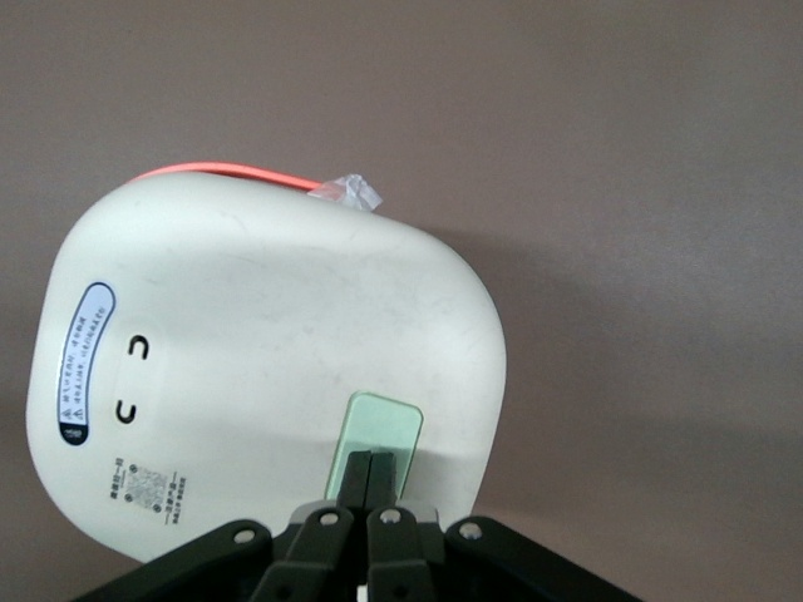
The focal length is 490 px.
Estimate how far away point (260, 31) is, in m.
0.35
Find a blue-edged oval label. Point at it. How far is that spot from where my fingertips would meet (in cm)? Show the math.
Where the fingertips would meet: pixel (376, 467), depth ≈ 15.5 cm
Blue-edged oval label: pixel (84, 361), depth ≈ 17.6 cm
Ahead = object depth − fingertip depth = 17.6 − 15.5 = 2.1 cm
Right of the fingertips ≈ -10.9 cm
Down from the fingertips ≈ -3.1 cm
Total distance = √(ahead² + right² + down²) = √(2.1² + (-10.9)² + (-3.1)²) = 11.5 cm
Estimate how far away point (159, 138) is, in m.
0.36
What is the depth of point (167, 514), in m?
0.18
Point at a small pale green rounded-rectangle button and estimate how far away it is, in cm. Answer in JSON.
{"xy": [375, 434], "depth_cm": 16.0}
